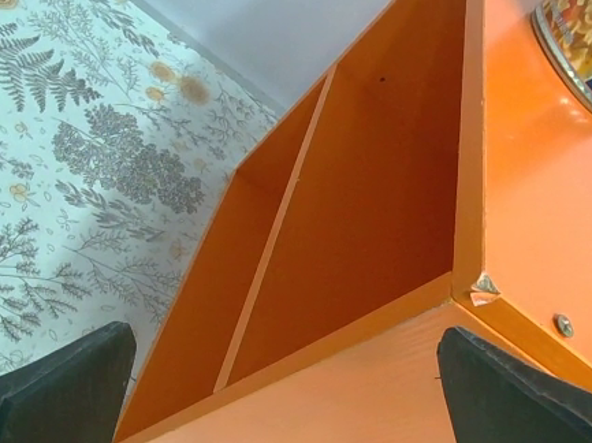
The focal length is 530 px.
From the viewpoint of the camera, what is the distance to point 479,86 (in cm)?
22.0

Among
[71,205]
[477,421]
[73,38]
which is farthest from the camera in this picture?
[73,38]

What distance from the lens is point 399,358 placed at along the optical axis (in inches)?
7.09

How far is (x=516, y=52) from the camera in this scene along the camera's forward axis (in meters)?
0.267

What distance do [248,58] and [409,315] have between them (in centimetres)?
60.2

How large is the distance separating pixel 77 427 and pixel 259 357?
0.176 metres

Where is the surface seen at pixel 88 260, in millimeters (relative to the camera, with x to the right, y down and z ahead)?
(-180, 34, 457)

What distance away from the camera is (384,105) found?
0.494 meters

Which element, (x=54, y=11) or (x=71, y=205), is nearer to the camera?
(x=71, y=205)

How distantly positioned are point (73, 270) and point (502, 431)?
0.414 metres

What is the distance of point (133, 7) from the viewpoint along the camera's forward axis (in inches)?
25.66

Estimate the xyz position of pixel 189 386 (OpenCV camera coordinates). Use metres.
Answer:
(-0.089, 0.137, 0.433)

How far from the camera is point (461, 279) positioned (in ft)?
0.510

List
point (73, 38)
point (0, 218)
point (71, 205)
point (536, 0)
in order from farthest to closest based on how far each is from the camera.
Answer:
1. point (73, 38)
2. point (71, 205)
3. point (0, 218)
4. point (536, 0)

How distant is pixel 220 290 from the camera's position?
0.503 meters

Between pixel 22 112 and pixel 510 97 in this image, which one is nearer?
pixel 510 97

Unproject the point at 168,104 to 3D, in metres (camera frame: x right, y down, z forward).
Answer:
(-0.142, -0.130, 0.608)

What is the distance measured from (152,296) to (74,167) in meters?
0.140

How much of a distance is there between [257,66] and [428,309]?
1.987 ft

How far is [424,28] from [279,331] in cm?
28.0

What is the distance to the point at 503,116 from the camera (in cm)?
21.6

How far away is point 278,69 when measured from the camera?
0.710 m
